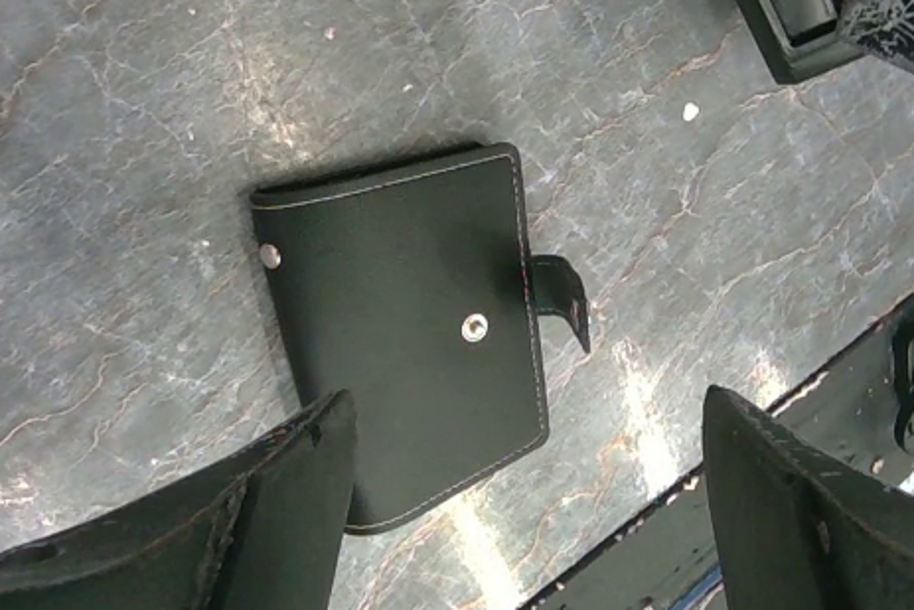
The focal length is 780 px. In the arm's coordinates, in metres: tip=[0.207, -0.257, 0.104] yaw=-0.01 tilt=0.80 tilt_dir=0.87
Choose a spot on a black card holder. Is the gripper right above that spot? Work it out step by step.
Black card holder: at (413, 293)
Spot straight below the gripper: (365, 310)
Error right in the picture: about 0.015 m
Error up in the picture: about 0.002 m
Picture right, in the arm's axes = (cos(yaw), sin(yaw)) = (cos(-0.01), sin(-0.01)) = (1.000, -0.010)
Picture up, in the arm's axes = (-sin(yaw), cos(yaw)) = (0.010, 1.000)
Move = error right * picture right + error up * picture up = 0.015 * (1.000, -0.010) + 0.002 * (0.010, 1.000) = (0.015, 0.002) m
Goal = tip + move = (0.207, -0.257) + (0.015, 0.002) = (0.222, -0.255) m
Length of the move = sqrt(0.015^2 + 0.002^2) = 0.015 m
Lined up (within 0.02 m)? 0.015 < 0.02, so yes
